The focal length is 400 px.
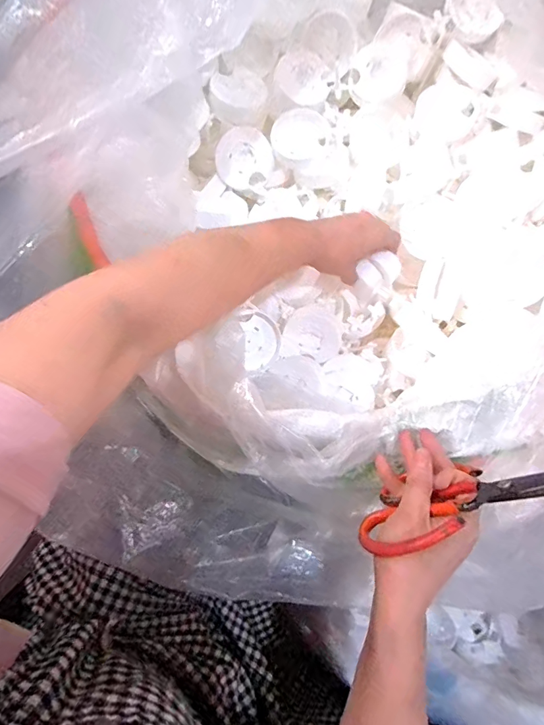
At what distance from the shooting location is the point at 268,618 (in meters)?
0.537

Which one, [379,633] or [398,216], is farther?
[398,216]

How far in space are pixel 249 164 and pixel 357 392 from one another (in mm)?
318

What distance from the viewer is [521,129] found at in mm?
495

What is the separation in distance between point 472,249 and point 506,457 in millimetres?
268

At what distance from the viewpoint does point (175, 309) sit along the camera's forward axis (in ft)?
0.962

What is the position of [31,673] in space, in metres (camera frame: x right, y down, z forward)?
(-0.141, 0.182, 0.233)

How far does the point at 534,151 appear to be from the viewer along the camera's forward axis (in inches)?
19.11

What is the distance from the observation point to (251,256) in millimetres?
328

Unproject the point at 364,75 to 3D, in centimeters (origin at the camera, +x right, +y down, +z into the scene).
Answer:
(12.1, -37.5, 52.1)

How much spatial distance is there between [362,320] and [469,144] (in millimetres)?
258

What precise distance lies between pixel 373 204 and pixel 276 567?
0.456m

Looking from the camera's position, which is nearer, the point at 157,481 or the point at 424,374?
the point at 157,481

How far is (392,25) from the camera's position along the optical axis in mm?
506

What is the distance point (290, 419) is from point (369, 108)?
0.423 m

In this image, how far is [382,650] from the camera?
0.929 ft

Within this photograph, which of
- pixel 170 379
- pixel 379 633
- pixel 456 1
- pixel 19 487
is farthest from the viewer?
pixel 456 1

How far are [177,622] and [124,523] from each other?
0.522 ft

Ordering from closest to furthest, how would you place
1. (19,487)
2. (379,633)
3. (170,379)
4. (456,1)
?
1. (19,487)
2. (379,633)
3. (170,379)
4. (456,1)

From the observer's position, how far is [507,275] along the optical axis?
48.2 centimetres

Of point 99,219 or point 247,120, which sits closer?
point 99,219

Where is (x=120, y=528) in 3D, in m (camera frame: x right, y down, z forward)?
(-0.135, 0.148, 0.353)

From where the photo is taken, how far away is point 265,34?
1.659 ft
